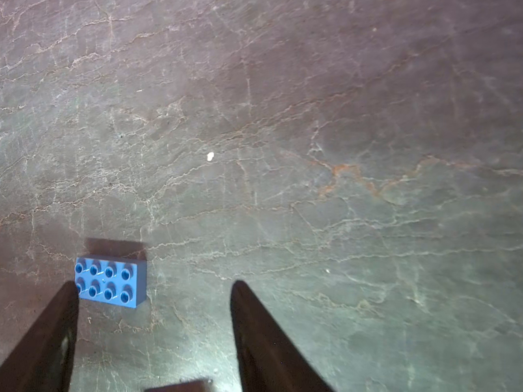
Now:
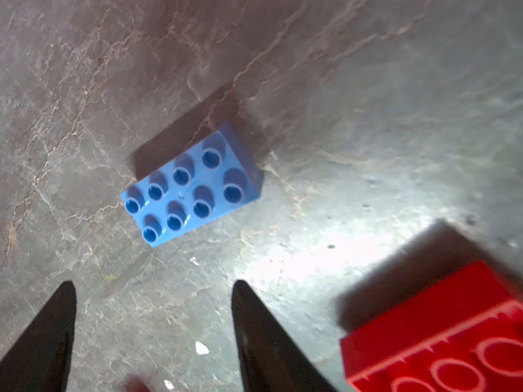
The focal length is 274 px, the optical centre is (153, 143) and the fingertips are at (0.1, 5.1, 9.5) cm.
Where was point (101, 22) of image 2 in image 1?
[122, 169]
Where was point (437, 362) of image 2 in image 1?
out of view
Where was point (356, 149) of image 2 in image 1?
[186, 315]
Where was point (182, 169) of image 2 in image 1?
[110, 269]
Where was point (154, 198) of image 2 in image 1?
[91, 272]
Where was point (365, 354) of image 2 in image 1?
out of view
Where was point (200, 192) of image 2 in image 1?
[111, 285]
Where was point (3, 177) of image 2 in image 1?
[17, 191]
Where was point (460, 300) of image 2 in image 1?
out of view
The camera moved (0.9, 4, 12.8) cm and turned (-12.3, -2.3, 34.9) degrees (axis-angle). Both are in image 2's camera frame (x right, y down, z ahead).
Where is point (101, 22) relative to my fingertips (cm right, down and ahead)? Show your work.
Same point in image 1: (122, 169)
Lens distortion: small, but non-square pixels can throw off triangulation
Depth by eye ≈ 14.5 cm
Right of the camera ≈ -2.8 cm
Down from the camera ≈ -6.0 cm
Offset = (right, down, depth) − fingertips = (-2.8, -6.0, 14.5) − (0.1, 5.1, 9.5) = (-2.9, -11.1, 5.0) cm
Between the fingers? no
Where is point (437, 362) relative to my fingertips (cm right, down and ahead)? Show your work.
Same point in image 1: out of view, so can't triangulate
Depth by eye ≈ 9.9 cm
Right of the camera ≈ 10.3 cm
Down from the camera ≈ 7.4 cm
Offset = (right, down, depth) − fingertips = (10.3, 7.4, 9.9) − (0.1, 5.1, 9.5) = (10.2, 2.3, 0.4) cm
Between the fingers? no
